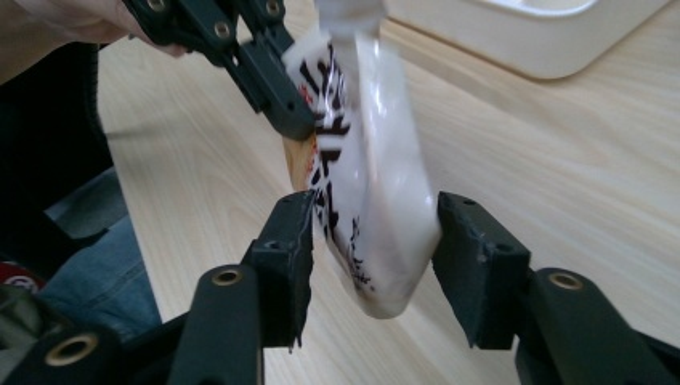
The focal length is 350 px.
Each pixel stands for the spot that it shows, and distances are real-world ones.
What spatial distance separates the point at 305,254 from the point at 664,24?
270 mm

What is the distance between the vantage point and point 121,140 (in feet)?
1.129

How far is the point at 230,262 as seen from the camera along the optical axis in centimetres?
21.6

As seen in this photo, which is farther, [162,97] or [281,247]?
[162,97]

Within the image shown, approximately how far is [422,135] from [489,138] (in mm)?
40

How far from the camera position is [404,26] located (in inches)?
11.80

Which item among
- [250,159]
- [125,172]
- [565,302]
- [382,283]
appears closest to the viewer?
[565,302]

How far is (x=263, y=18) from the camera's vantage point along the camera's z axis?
0.147 m

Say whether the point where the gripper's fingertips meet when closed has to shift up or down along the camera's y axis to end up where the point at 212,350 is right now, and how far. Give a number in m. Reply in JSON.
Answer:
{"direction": "down", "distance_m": 0.017}

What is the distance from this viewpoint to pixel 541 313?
0.203ft

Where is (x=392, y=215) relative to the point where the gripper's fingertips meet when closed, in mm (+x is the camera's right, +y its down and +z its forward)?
(4, -1, -30)

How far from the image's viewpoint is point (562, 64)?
19.7cm

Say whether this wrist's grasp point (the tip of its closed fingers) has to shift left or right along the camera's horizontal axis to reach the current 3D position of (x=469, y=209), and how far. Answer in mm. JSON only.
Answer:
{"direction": "right", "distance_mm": 24}

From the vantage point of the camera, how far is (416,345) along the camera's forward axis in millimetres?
155

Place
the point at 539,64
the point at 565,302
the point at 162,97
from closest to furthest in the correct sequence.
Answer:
1. the point at 565,302
2. the point at 539,64
3. the point at 162,97

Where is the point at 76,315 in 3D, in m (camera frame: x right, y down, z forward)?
(-0.261, 0.122, 0.343)

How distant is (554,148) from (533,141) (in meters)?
0.011

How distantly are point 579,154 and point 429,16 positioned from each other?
5.70 inches

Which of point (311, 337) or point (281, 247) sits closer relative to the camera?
point (281, 247)

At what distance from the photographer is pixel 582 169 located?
178 mm

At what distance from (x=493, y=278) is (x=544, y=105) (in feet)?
0.585

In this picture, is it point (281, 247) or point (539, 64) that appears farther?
point (539, 64)

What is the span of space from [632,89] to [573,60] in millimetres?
37

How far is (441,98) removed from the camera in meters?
0.237

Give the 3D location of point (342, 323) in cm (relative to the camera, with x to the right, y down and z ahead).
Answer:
(0.1, 6.5, 17.2)

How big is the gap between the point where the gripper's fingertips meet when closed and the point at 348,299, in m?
0.082

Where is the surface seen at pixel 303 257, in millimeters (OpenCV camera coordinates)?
(-8, 15, 80)
